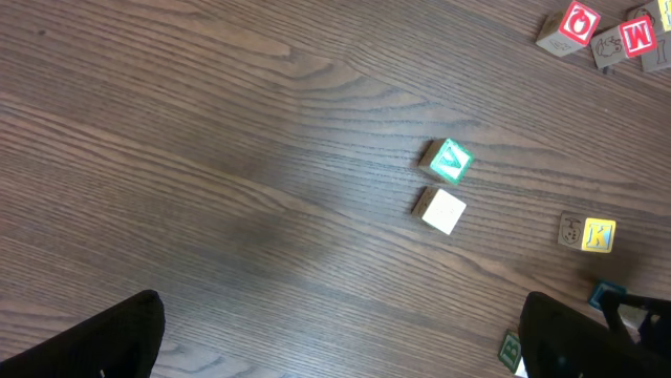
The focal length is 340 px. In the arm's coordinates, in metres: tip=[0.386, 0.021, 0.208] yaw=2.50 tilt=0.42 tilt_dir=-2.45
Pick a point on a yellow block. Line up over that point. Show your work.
Yellow block: at (600, 227)
Spot straight below the gripper: (309, 216)
Offset right in the image ≈ 0.259 m
Offset up in the image ≈ -0.007 m
Image right, in the arm's axes = (cos(yaw), sin(yaw)) = (cos(2.50), sin(2.50)) = (-0.801, 0.598)
Image up, in the arm's axes = (-sin(yaw), cos(yaw)) = (-0.598, -0.801)
Move = offset right × image right + offset up × image up = 0.259 × (-0.801, 0.598) + (-0.007) × (-0.598, -0.801) = (-0.203, 0.160) m
New position = tip + move = (0.386, 0.021) + (-0.203, 0.160) = (0.183, 0.181) m
Distance to move = √((-0.203)² + 0.160²) = 0.258 m
Lined up before moving (within 0.02 m)? 0.258 ≥ 0.02, so no
